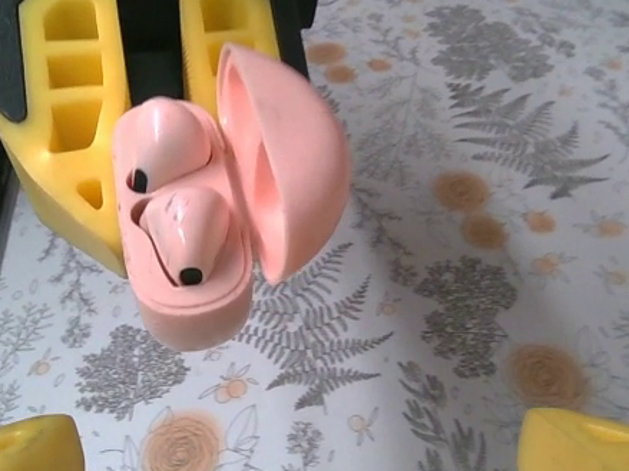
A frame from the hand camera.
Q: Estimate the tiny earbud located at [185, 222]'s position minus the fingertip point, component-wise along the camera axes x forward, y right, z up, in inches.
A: (-0.3, -0.7, 1.4)
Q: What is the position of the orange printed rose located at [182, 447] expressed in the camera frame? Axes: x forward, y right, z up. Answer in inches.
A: (11.2, -2.2, -4.4)
